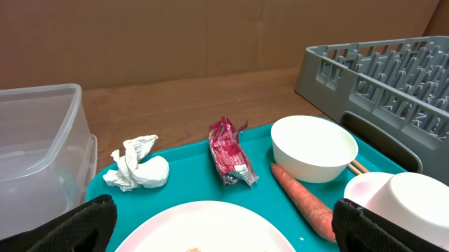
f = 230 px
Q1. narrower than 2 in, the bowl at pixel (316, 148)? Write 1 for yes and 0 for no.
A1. 0

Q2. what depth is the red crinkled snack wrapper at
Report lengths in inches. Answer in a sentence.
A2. The red crinkled snack wrapper is at a depth of 13.1 in.

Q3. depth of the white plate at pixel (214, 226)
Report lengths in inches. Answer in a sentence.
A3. The camera is separated from the white plate at pixel (214, 226) by 9.8 in.

